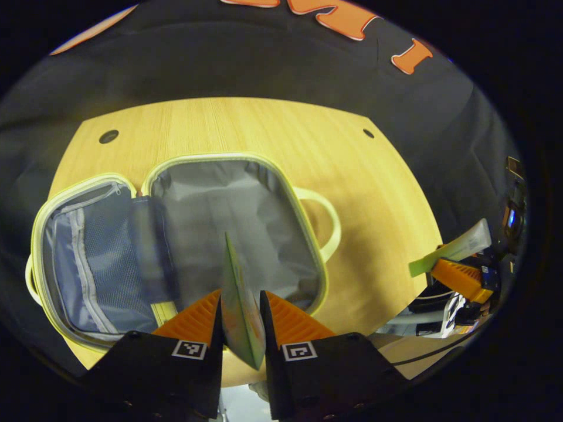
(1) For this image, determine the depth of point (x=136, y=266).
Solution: 18.7cm
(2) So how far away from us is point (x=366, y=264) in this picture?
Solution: 37.4cm
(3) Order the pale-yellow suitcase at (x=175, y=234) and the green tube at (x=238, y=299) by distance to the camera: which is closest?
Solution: the green tube
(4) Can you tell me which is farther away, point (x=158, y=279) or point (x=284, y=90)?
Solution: point (x=284, y=90)
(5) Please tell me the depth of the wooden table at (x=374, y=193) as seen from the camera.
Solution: 48.8cm
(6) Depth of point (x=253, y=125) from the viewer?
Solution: 44.7cm
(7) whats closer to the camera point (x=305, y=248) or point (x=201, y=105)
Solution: point (x=305, y=248)
